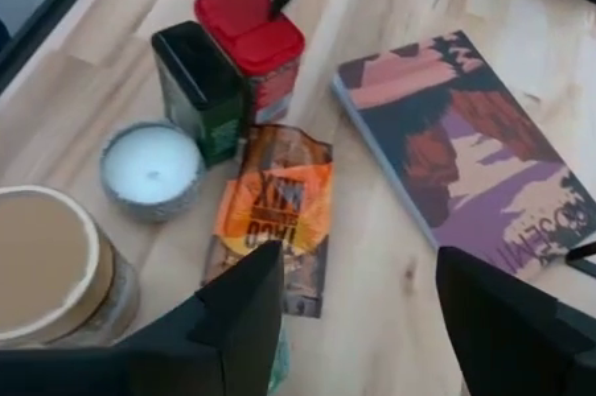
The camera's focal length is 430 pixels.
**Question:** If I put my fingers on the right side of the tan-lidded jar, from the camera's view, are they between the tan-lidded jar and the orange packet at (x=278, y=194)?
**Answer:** yes

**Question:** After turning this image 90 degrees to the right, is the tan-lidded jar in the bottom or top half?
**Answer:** top

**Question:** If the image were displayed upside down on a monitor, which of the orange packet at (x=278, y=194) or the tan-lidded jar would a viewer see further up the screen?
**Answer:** the tan-lidded jar

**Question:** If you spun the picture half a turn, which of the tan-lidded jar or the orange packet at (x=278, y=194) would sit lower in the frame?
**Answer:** the orange packet

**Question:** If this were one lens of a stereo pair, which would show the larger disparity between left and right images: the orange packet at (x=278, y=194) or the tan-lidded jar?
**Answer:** the tan-lidded jar

